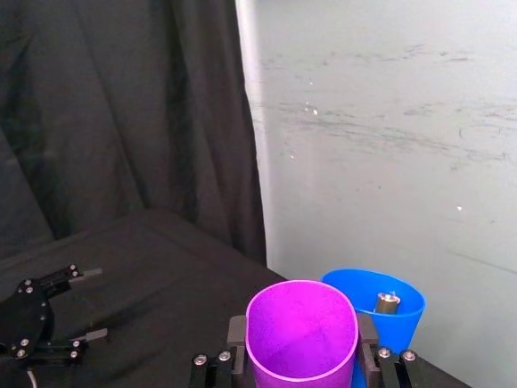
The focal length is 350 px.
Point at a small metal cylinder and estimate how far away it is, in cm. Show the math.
Position in the image: (384, 302)
Edge pixels: (375, 303), (399, 303)
Apparent size = 399 - 375 = 24 px
True size: about 1.9 cm
Depth = focal length * true size / apparent size = 350 * 1.9 / 24 = 27.7 cm
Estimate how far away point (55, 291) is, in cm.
36.9
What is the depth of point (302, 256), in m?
0.98
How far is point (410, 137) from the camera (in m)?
0.61
